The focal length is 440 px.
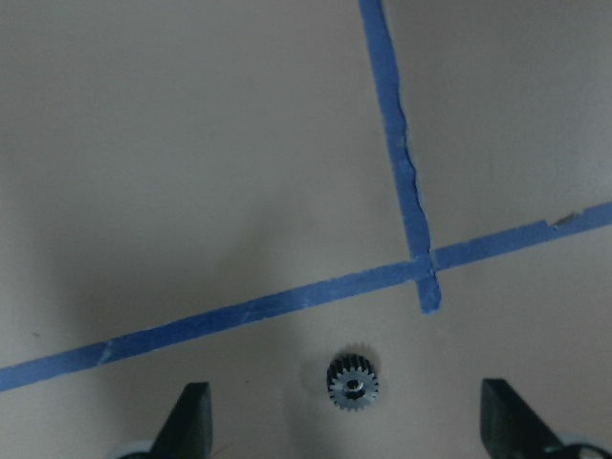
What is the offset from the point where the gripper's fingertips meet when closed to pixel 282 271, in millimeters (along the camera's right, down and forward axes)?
(-23, -41, 26)

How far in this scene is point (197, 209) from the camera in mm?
179

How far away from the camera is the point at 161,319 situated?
18.8cm

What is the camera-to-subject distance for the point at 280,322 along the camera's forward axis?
191 mm

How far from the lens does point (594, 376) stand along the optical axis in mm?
207

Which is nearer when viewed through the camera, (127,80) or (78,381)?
(127,80)

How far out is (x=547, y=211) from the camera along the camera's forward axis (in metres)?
0.188

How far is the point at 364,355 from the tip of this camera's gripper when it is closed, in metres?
0.040

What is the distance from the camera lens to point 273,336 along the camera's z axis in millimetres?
192

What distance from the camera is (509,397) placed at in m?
0.130

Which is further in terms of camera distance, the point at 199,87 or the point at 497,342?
the point at 497,342

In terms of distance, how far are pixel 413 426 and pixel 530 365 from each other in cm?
6.0

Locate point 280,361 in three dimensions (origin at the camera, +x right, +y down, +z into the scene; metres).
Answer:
(-0.012, 0.057, 0.195)

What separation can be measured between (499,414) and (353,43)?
0.138 m

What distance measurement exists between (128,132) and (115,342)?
0.088 meters

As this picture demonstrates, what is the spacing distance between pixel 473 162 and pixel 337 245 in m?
0.066

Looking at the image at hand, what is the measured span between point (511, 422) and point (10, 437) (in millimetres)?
205

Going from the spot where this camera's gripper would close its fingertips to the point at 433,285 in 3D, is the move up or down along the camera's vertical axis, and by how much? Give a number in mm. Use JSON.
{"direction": "up", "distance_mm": 34}

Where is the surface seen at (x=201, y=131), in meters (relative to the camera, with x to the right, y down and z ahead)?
(-0.042, -0.039, 0.173)

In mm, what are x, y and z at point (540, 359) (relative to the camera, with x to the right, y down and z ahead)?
(106, 59, 203)

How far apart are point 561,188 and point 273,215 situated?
12.1 cm

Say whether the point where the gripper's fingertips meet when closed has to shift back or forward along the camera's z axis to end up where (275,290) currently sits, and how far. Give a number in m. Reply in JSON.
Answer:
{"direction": "forward", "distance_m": 0.028}

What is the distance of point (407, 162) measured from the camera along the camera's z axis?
7.09 inches

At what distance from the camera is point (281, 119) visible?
0.174 m
